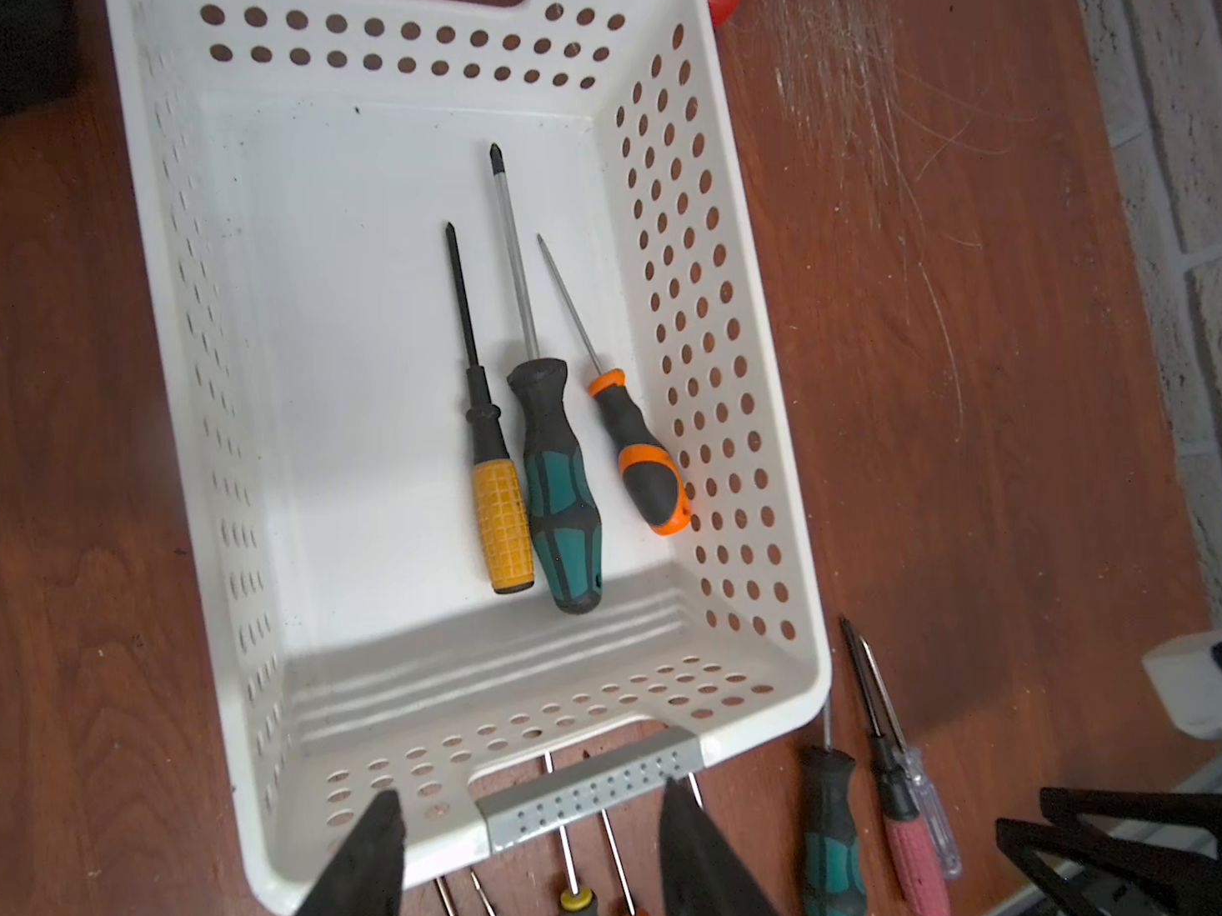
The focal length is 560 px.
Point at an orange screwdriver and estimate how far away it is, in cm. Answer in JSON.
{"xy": [652, 478], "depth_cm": 26.5}
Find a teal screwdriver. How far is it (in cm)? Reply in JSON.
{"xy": [563, 517], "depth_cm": 24.3}
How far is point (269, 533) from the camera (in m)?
0.23
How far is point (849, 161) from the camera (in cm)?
36.1
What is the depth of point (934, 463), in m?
0.36
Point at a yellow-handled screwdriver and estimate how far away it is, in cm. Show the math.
Position in the image: (496, 488)
Endpoints: (447, 223), (515, 592)
Span in the image = sqrt((515 - 447)^2 + (592 - 223)^2) = 375 px
Actual span: about 16.3 cm
Distance = focal length * actual span / span in the image = 560 * 16.3 / 375 = 24.3 cm
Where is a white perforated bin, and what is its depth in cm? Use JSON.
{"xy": [318, 103], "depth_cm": 25.1}
